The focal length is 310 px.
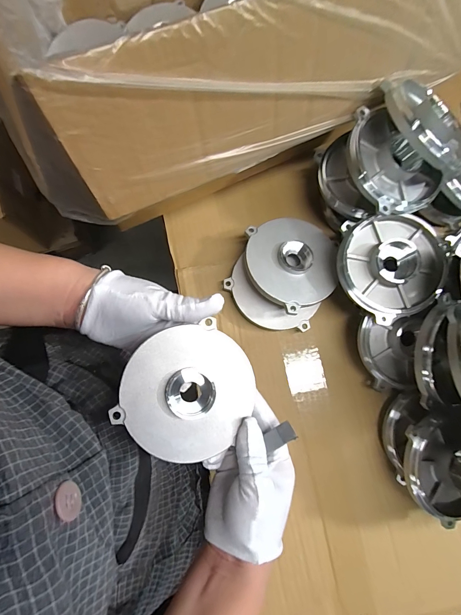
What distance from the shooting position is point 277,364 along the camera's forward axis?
0.375m

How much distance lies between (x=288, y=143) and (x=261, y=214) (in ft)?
0.373

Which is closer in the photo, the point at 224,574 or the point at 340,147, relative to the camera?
the point at 224,574

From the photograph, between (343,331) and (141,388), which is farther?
(343,331)

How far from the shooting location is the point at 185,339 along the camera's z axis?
0.854 ft

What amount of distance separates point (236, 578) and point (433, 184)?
0.422m

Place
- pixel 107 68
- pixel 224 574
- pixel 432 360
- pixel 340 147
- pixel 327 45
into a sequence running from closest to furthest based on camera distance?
pixel 107 68 → pixel 224 574 → pixel 327 45 → pixel 432 360 → pixel 340 147

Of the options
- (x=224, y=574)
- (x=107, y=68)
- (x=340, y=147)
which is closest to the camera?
(x=107, y=68)

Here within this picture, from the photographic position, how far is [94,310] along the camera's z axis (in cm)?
25.5

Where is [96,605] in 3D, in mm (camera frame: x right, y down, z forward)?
(-79, 175, 175)

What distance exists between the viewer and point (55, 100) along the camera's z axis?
0.681ft

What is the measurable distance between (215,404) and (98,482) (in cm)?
10.2

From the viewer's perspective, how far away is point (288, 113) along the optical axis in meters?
0.294

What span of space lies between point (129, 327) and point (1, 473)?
14.4cm

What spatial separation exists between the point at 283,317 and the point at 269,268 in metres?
0.063

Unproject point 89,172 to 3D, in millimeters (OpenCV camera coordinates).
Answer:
(-116, -111, 255)

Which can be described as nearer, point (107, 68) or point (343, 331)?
point (107, 68)

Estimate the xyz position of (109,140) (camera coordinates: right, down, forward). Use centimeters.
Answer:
(-9.5, -13.0, 24.2)

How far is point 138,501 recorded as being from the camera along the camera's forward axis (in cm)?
27.0

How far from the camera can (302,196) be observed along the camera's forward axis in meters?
0.438

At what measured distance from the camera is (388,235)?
0.341 m

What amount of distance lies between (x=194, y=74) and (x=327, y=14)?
11.6 cm

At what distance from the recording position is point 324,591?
0.329m
